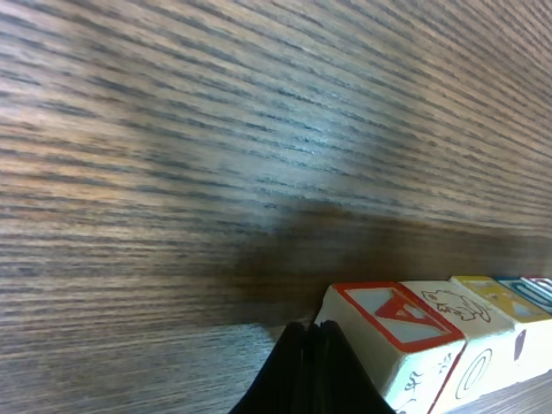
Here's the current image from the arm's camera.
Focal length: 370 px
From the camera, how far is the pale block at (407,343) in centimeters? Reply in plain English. I'd estimate 9.1 cm.
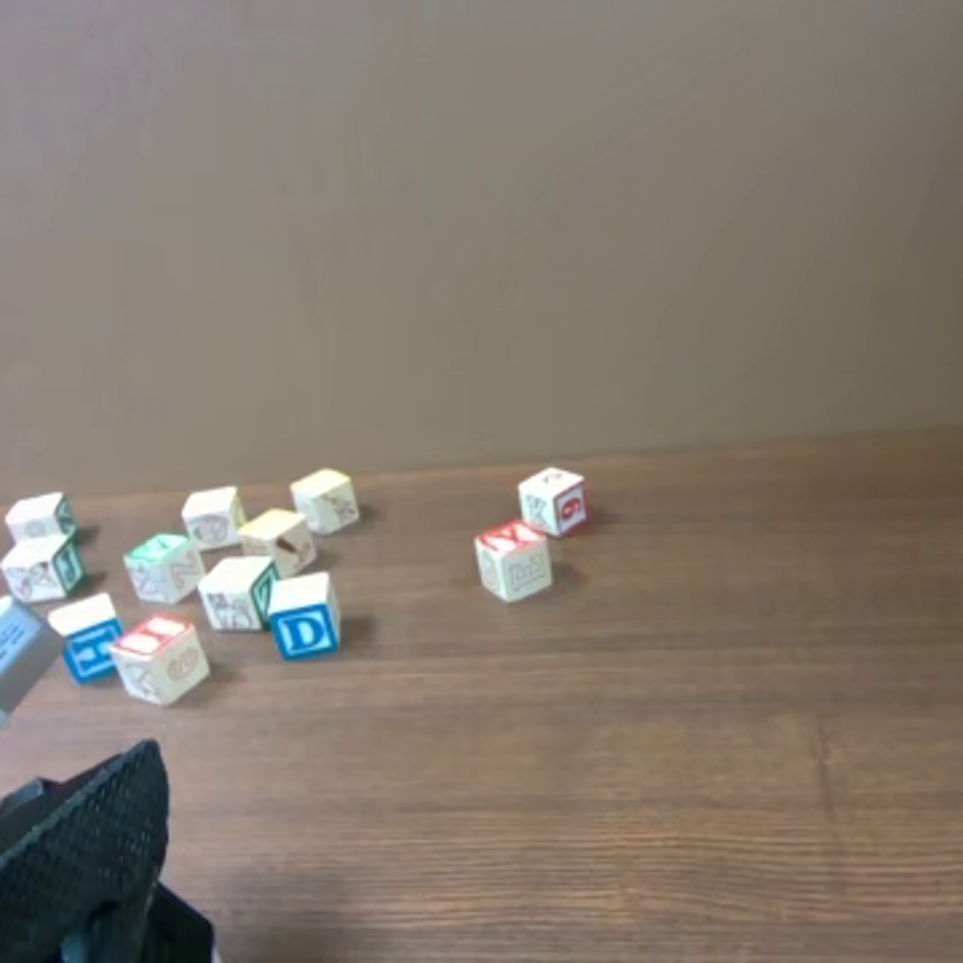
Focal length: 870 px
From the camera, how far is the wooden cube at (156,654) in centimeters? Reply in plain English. I'd estimate 41.4 cm.
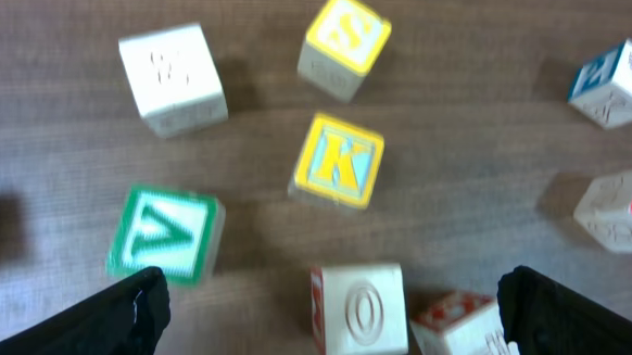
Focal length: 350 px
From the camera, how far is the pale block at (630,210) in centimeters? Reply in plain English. I'd estimate 16.4 cm.
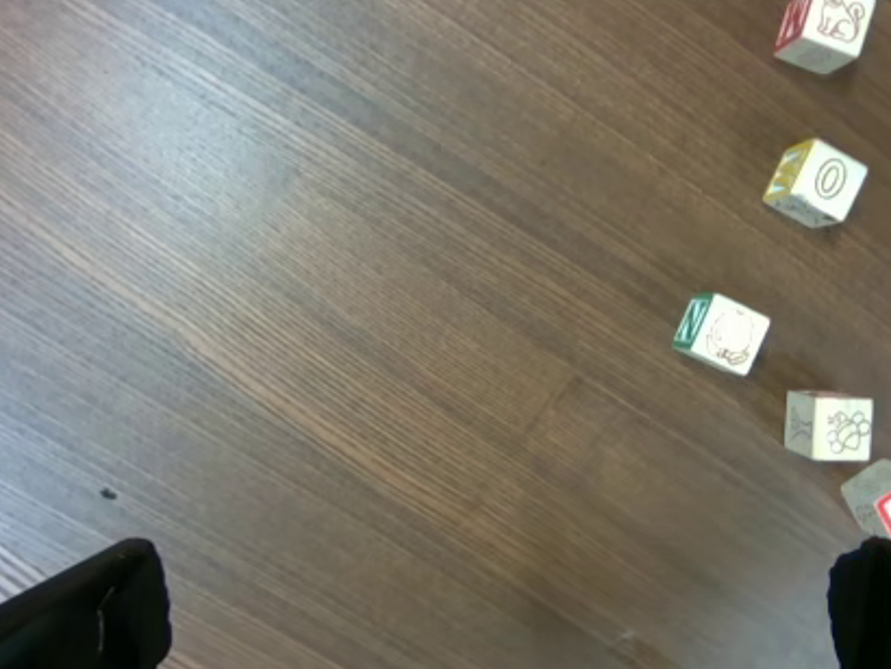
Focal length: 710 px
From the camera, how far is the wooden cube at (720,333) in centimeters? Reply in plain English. I'd estimate 32.8 cm.
